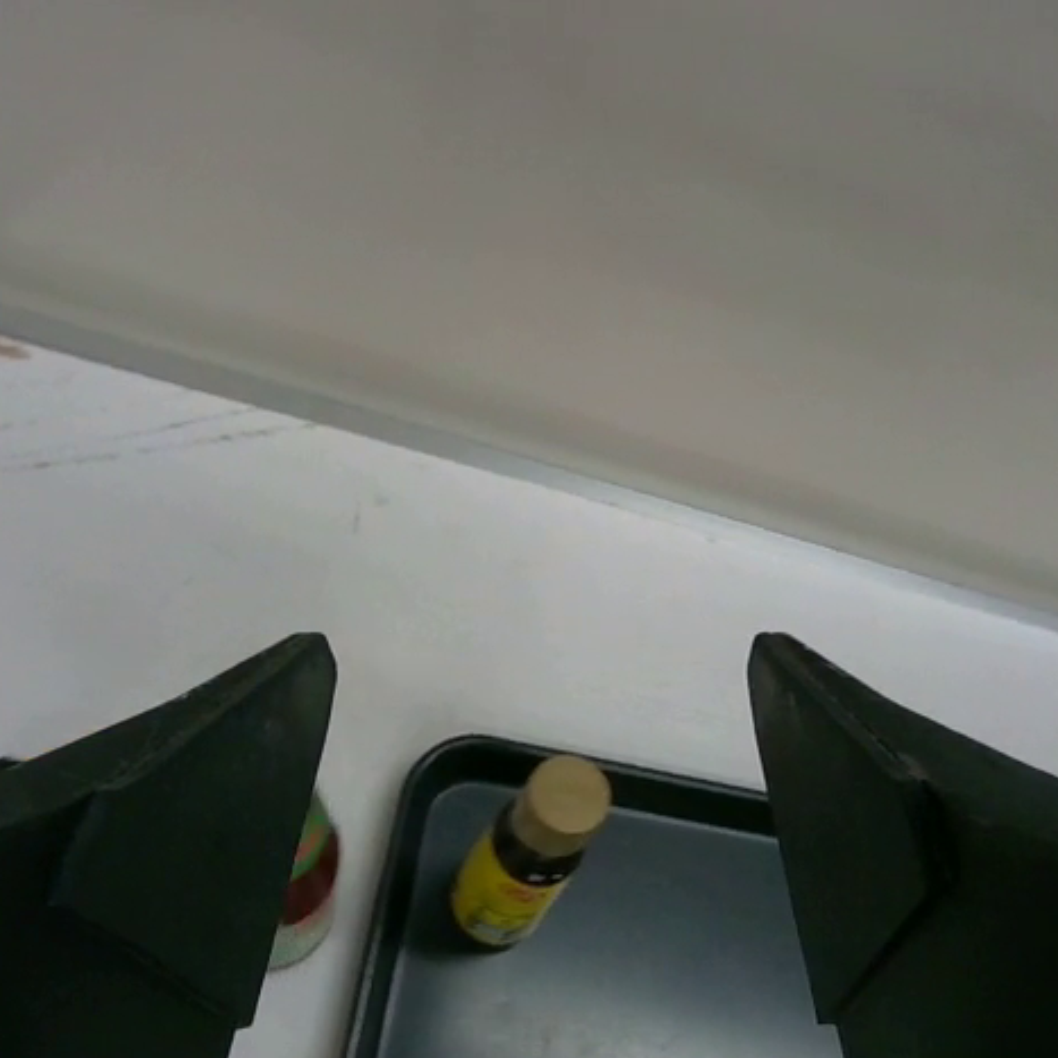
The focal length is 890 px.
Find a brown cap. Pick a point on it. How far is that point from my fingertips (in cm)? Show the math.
Where the fingertips would meet: pixel (537, 655), depth ≈ 14.9 cm
Brown cap: pixel (565, 798), depth ≈ 29.7 cm
Forward = object depth - fingertip depth = 29.7 - 14.9 = 14.8 cm
Right of the fingertips ≈ 0.5 cm
Down from the fingertips ≈ 6.5 cm
Total distance = sqrt(forward^2 + right^2 + down^2) = sqrt(14.8^2 + 0.5^2 + 6.5^2) = 16.2 cm
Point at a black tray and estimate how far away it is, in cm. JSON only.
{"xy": [660, 975], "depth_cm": 41.9}
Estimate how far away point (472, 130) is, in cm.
40.3
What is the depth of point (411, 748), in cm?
45.2
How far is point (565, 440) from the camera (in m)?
0.576
